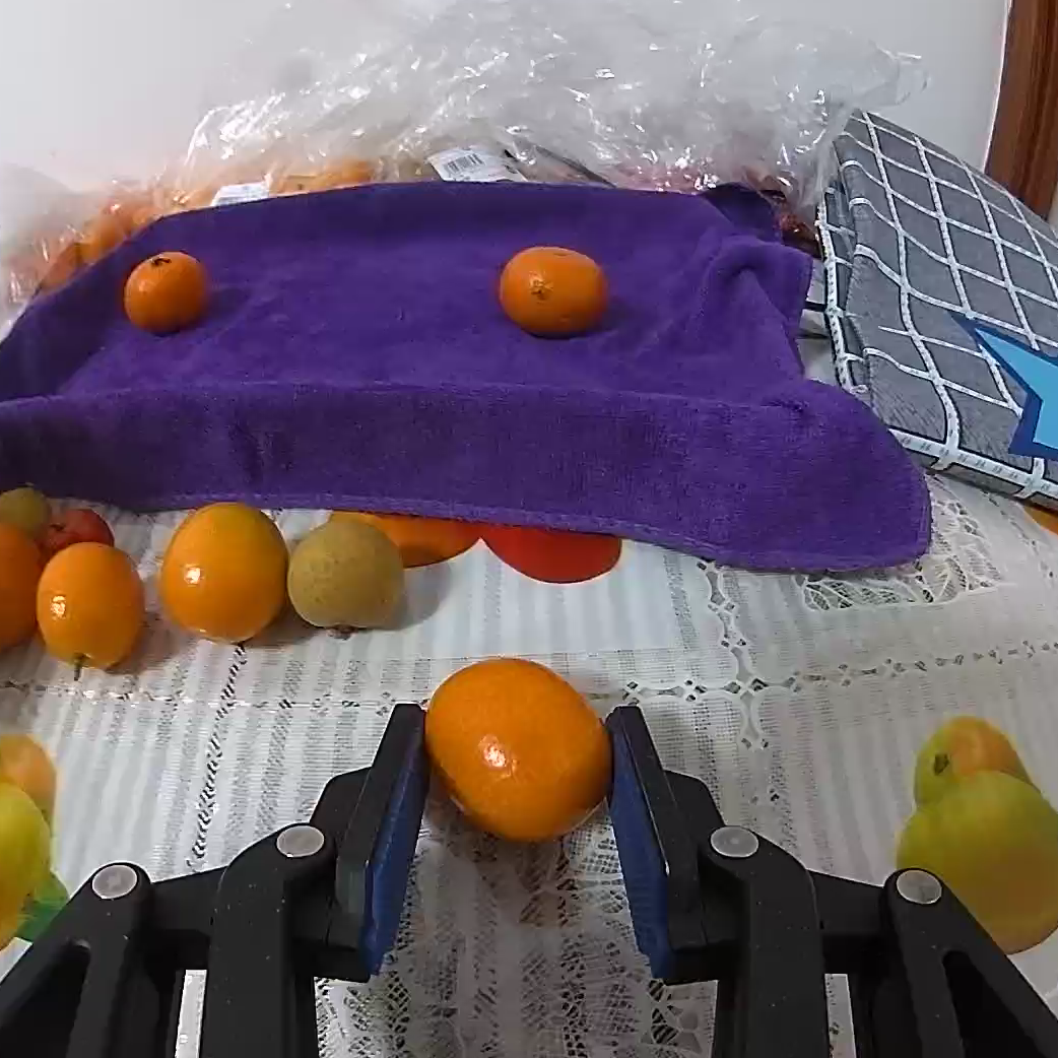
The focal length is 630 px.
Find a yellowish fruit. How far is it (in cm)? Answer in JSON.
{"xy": [343, 567], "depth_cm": 13.9}
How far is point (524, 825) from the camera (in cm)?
10.0
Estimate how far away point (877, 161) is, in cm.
27.3
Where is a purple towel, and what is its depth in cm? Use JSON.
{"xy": [383, 315], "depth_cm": 25.0}
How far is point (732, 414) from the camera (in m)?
0.15
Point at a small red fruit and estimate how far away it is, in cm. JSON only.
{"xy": [73, 526], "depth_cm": 15.3}
